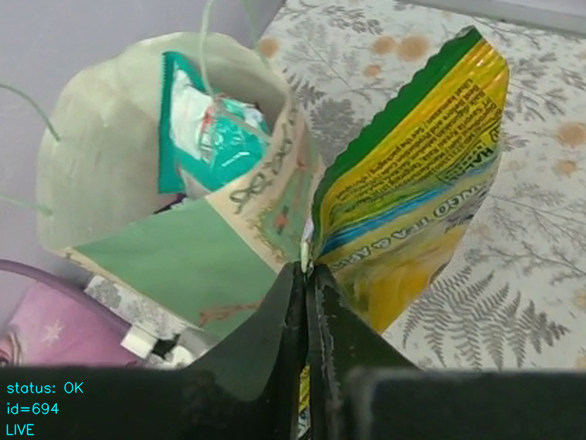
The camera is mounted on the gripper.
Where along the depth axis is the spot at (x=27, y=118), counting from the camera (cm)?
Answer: 63.1
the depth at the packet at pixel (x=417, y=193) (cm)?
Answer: 13.4
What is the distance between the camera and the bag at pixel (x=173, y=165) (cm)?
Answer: 48.5
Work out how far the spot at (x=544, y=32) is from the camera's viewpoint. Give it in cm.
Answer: 59.2
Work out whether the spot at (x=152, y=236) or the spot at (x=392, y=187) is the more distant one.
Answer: spot at (x=152, y=236)
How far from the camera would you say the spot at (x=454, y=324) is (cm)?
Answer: 50.8
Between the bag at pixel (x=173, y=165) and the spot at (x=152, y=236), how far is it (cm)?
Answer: 12.6
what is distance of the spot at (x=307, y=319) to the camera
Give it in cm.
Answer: 10.5
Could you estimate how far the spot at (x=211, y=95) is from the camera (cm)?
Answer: 41.8
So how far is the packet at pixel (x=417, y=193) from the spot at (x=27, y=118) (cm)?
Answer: 61.0
